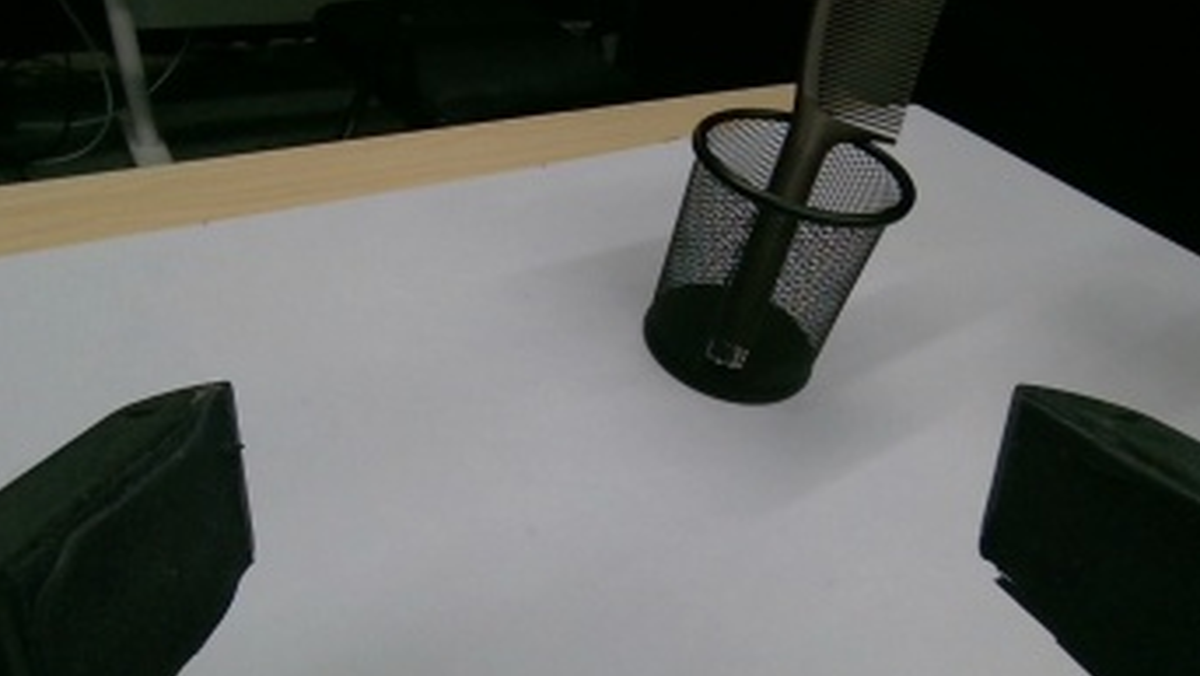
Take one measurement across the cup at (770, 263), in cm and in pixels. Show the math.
Physical size ≈ 7.6 cm
Endpoints: (672, 229), (848, 290)
Apparent size = √((848 - 672)² + (290 - 229)²) = 186 px
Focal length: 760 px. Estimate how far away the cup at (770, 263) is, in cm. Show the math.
Depth = focal length · physical size / apparent size = 760 · 7.6 / 186 = 31.1 cm
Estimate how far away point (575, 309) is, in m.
0.37
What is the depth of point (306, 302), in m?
0.34
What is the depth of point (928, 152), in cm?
59.0
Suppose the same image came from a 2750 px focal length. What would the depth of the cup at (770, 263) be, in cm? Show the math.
Depth = focal length · physical size / apparent size = 2750 · 7.6 / 186 = 112.4 cm
